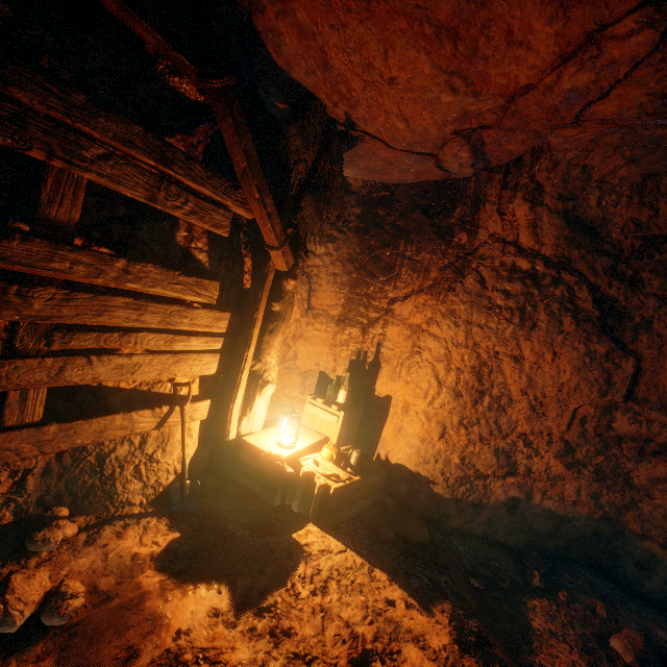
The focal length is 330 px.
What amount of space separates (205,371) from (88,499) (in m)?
1.52

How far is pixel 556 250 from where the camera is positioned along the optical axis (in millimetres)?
3902

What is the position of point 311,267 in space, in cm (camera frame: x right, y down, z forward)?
(-37, -109, 547)

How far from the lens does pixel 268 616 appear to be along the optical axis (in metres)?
2.43

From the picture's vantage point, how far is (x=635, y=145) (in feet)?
10.4

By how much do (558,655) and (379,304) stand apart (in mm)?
4273

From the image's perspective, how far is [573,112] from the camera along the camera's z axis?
2766 millimetres

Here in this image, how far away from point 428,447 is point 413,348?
1.38 meters

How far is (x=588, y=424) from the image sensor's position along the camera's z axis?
13.2 ft

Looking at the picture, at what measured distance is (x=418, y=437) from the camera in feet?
15.1

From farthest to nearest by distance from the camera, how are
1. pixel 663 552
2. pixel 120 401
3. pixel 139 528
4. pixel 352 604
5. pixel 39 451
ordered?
pixel 663 552
pixel 120 401
pixel 139 528
pixel 352 604
pixel 39 451

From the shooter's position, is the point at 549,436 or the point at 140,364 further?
the point at 549,436

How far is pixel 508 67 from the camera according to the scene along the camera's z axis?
2547mm

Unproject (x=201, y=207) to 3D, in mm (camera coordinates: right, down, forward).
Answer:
(-1217, -1159, 3078)

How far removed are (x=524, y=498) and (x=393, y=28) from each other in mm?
5146

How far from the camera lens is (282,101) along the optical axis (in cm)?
383

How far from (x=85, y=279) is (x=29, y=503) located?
204cm

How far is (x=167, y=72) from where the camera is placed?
2.63 meters

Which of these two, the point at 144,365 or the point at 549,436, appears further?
the point at 549,436

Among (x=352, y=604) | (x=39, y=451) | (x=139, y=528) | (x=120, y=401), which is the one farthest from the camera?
(x=120, y=401)

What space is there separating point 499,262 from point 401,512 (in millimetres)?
3440

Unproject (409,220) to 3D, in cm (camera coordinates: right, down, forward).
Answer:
(117, -175, 516)

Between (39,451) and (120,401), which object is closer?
(39,451)
